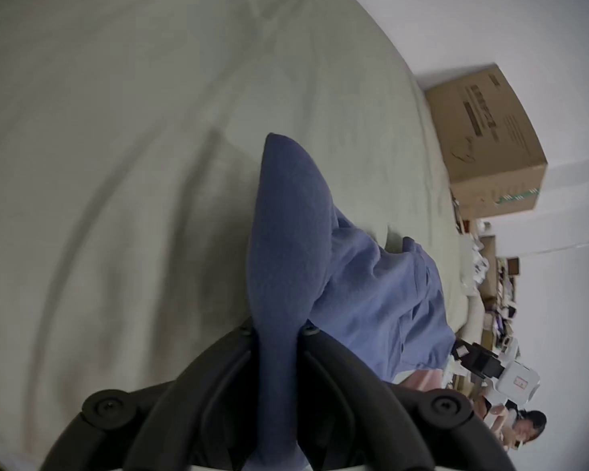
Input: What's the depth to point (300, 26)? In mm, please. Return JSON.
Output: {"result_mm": 225}
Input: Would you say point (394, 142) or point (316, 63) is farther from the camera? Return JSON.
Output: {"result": "point (394, 142)"}
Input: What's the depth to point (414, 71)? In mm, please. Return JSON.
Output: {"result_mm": 873}
